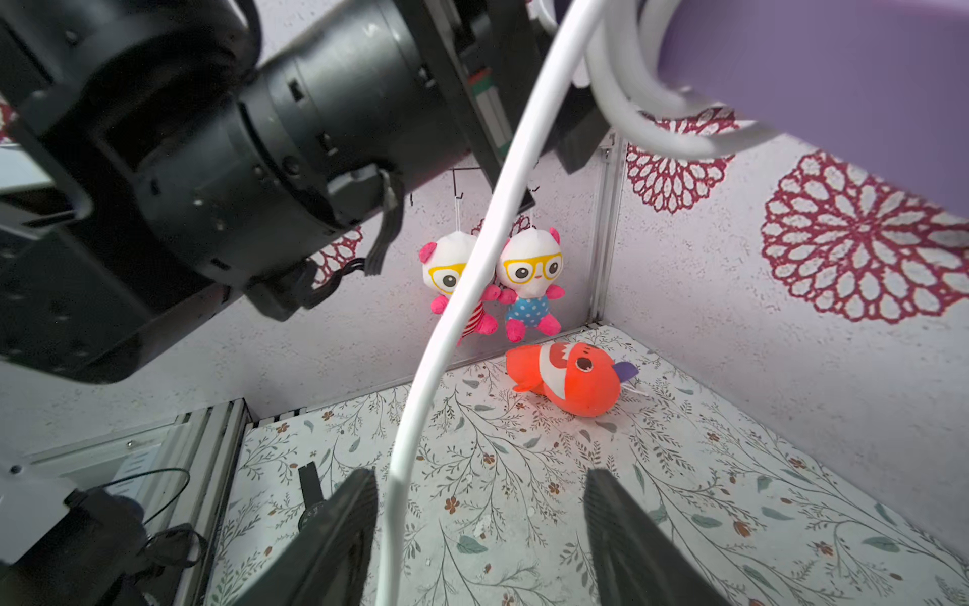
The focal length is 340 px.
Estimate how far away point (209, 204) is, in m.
0.108
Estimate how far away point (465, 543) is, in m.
0.367
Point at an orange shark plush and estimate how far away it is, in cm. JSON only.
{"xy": [573, 373], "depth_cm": 47.5}
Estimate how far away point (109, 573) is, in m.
0.252
